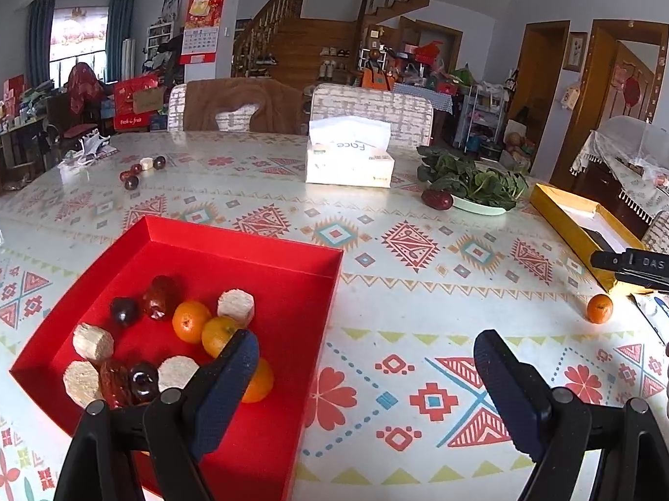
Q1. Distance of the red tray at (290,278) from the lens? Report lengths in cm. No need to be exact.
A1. 28 cm.

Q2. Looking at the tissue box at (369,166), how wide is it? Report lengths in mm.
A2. 68 mm.

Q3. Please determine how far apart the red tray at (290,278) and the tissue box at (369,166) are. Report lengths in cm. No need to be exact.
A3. 26 cm.

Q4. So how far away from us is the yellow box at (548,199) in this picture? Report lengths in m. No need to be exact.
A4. 0.52 m.

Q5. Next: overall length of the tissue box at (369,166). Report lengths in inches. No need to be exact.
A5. 6 in.

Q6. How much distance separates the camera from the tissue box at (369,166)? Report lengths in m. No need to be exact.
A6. 0.47 m.

